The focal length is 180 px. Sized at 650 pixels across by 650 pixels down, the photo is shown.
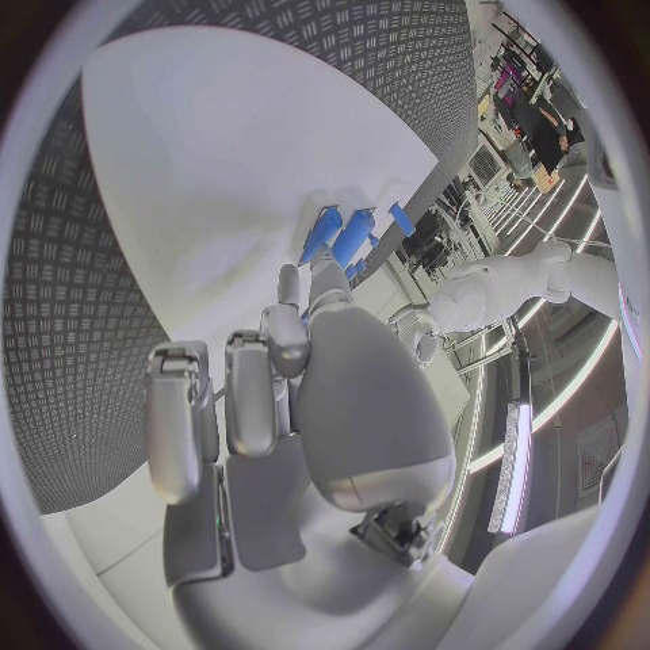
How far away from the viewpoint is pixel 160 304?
0.084 meters

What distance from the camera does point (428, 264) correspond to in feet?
5.605

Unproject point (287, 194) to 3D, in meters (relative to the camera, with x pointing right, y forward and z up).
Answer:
(-0.019, 0.100, 0.064)

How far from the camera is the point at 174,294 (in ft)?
0.290

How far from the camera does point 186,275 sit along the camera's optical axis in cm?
8.7

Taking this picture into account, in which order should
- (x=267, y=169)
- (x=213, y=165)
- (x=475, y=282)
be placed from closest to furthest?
1. (x=213, y=165)
2. (x=267, y=169)
3. (x=475, y=282)

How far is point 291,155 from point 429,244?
6.447 feet

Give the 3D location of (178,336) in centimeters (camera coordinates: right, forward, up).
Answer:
(-10.8, 11.6, -0.8)

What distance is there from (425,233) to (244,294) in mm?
1883

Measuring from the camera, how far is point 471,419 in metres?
1.565

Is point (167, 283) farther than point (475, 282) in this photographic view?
No

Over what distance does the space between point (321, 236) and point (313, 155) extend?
0.046m

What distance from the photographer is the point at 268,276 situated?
159mm

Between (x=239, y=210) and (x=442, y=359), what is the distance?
57.97 inches

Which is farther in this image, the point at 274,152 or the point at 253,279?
the point at 253,279

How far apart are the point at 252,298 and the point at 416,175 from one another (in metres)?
0.263

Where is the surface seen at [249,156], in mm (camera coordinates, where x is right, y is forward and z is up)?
(-31, 65, 60)

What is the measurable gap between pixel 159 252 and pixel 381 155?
0.553 ft

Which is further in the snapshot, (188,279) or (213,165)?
(188,279)

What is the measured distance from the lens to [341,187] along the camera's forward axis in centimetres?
12.9

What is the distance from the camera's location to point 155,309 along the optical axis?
83 mm

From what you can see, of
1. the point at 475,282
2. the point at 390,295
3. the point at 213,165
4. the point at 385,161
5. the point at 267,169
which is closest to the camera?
the point at 213,165

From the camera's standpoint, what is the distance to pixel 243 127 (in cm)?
5.3
